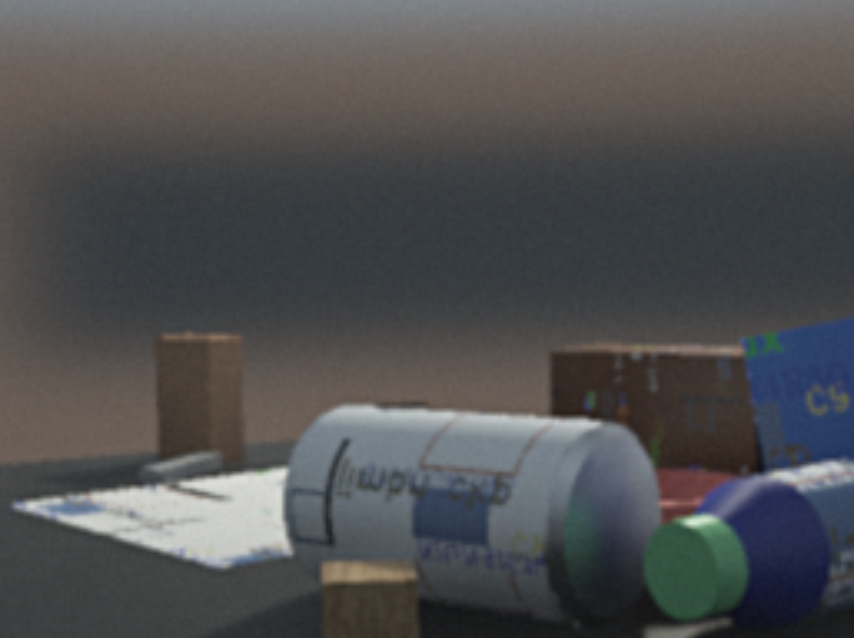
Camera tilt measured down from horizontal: 2°
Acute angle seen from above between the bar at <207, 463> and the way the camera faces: 22°
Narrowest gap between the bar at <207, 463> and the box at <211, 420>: 0.7 centimeters
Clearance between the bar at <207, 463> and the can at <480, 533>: 26.8 centimeters
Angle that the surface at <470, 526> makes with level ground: 87°
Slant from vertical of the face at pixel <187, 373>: 0°
